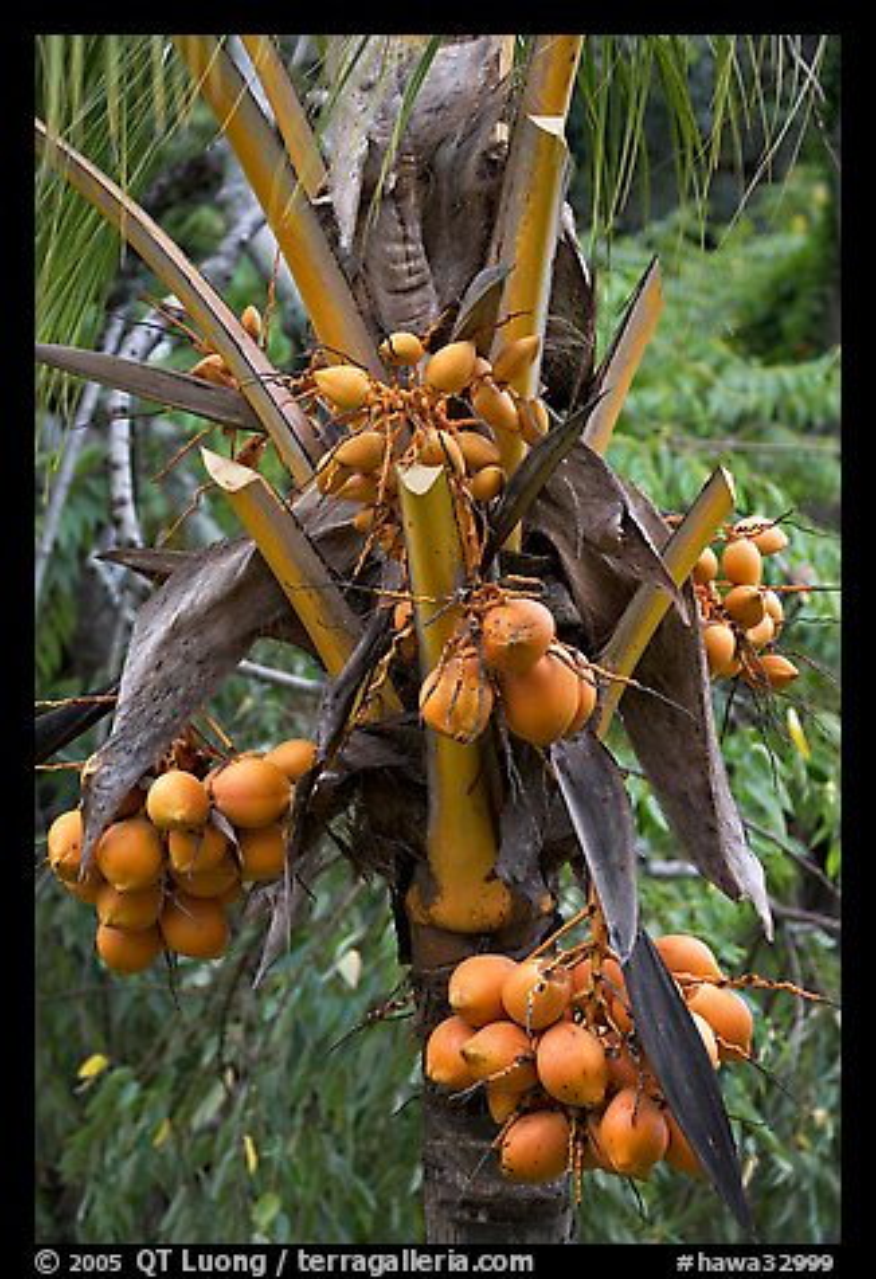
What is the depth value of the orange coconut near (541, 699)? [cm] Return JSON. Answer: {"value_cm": 490.1}
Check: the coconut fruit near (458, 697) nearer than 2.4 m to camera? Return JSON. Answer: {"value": false}
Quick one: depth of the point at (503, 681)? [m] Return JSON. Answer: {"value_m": 4.928}
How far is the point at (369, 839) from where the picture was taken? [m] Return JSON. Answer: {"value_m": 5.578}
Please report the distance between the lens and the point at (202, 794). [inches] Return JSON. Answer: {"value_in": 203.8}
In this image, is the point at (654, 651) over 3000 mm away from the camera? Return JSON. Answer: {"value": true}
